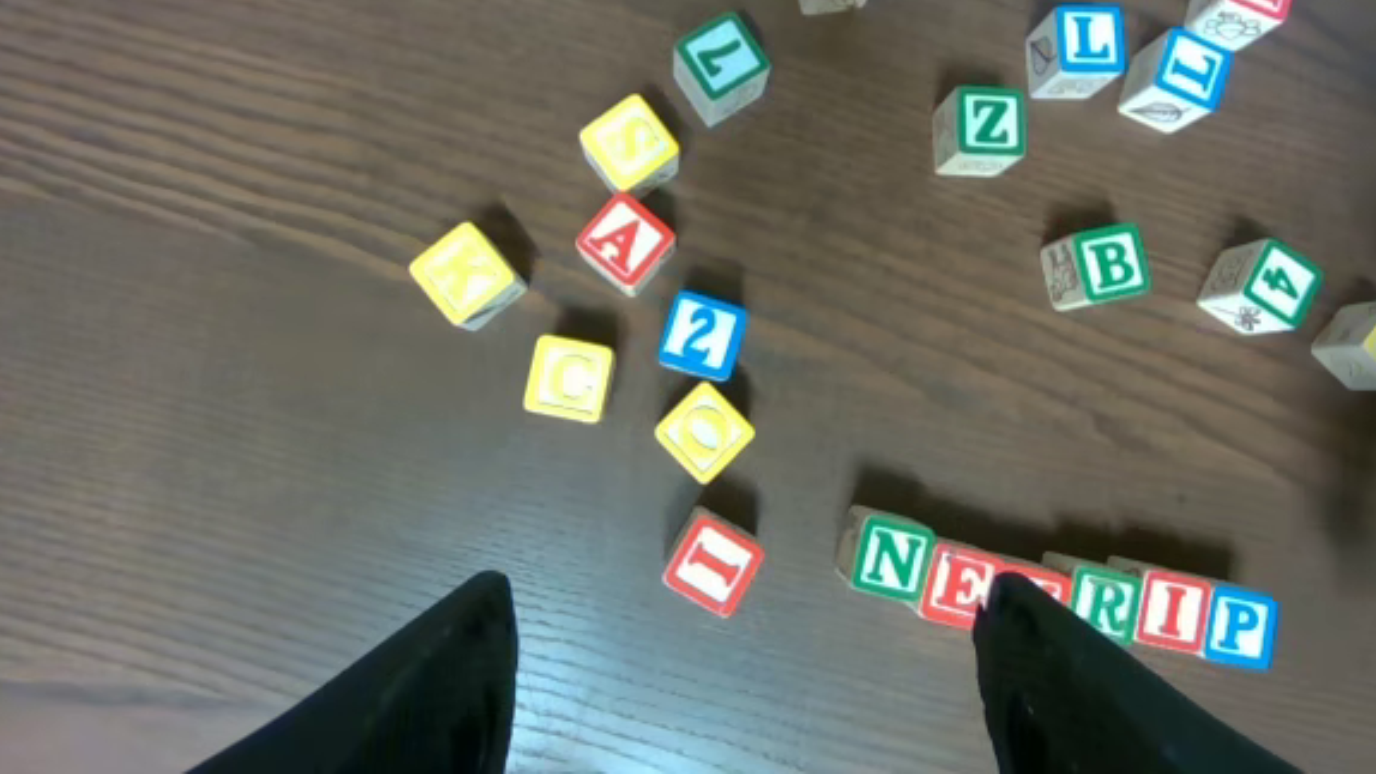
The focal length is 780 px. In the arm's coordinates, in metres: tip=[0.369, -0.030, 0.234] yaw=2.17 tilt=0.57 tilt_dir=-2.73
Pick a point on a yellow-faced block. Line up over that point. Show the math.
Yellow-faced block: pixel (705, 434)
Going straight down, the gripper lands at: (672, 479)
Gap right in the image ≈ 0.012 m
Gap up in the image ≈ 0.019 m
Image right, in the arm's axes = (cos(yaw), sin(yaw)) = (cos(2.17), sin(2.17)) = (-0.564, 0.826)
Image up, in the arm's axes = (-sin(yaw), cos(yaw)) = (-0.826, -0.564)
Move = gap right · image right + gap up · image up = 0.012 · (-0.564, 0.826) + 0.019 · (-0.826, -0.564) = (-0.022, -0.001) m
Target = tip + move = (0.369, -0.030) + (-0.022, -0.001) = (0.347, -0.031) m
Length of the move = √((-0.022)² + (-0.001)²) = 0.022 m
Lined up already (within 0.02 m)? 0.022 ≥ 0.02, so no
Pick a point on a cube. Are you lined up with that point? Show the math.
Cube: pixel (1259, 291)
Going straight down, the gripper lands at: (672, 479)
Gap right in the image ≈ 0.250 m
Gap up in the image ≈ 0.082 m
Image right, in the arm's axes = (cos(yaw), sin(yaw)) = (cos(2.17), sin(2.17)) = (-0.564, 0.826)
Image up, in the arm's axes = (-sin(yaw), cos(yaw)) = (-0.826, -0.564)
Move = gap right · image right + gap up · image up = 0.250 · (-0.564, 0.826) + 0.082 · (-0.826, -0.564) = (-0.209, 0.160) m
Target = tip + move = (0.369, -0.030) + (-0.209, 0.160) = (0.160, 0.130) m
Length of the move = √((-0.209)² + 0.160²) = 0.263 m
Lined up (within 0.02 m)? 0.263 ≥ 0.02, so no
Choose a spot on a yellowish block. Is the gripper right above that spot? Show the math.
Yellowish block: pixel (626, 140)
Going straight down, the gripper lands at: (672, 479)
Gap right in the image ≈ -0.022 m
Gap up in the image ≈ 0.136 m
Image right, in the arm's axes = (cos(yaw), sin(yaw)) = (cos(2.17), sin(2.17)) = (-0.564, 0.826)
Image up, in the arm's axes = (-sin(yaw), cos(yaw)) = (-0.826, -0.564)
Move = gap right · image right + gap up · image up = -0.022 · (-0.564, 0.826) + 0.136 · (-0.826, -0.564) = (-0.100, -0.095) m
Target = tip + move = (0.369, -0.030) + (-0.100, -0.095) = (0.269, -0.125) m
Length of the move = √((-0.100)² + (-0.095)²) = 0.138 m
Lined up (within 0.02 m)? 0.138 ≥ 0.02, so no
